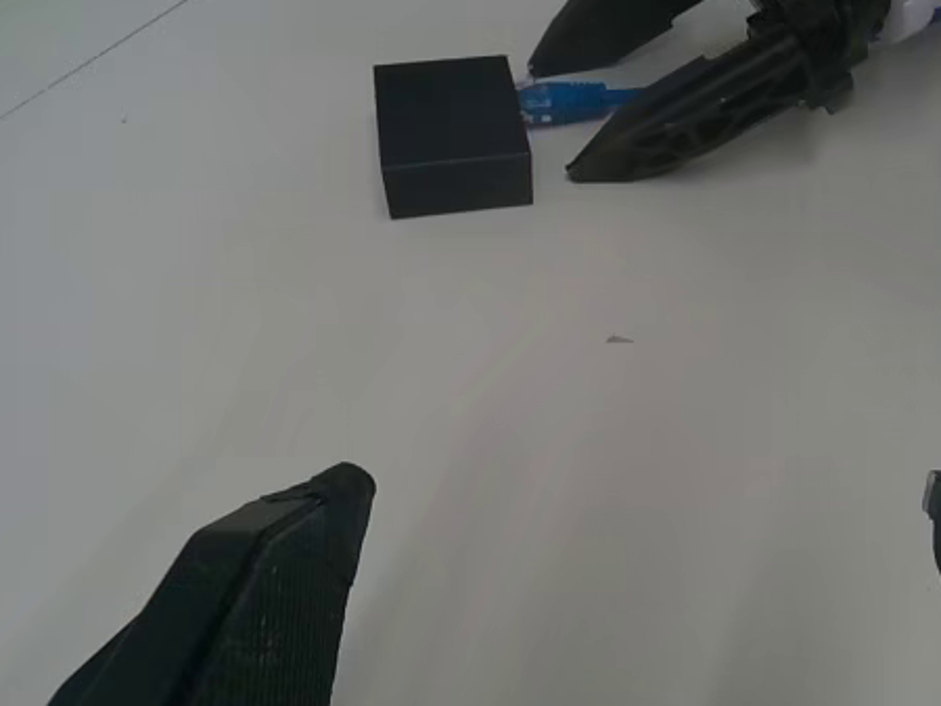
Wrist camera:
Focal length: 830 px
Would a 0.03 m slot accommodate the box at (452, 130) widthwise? no
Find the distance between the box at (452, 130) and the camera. Its depth is about 26.4 cm.
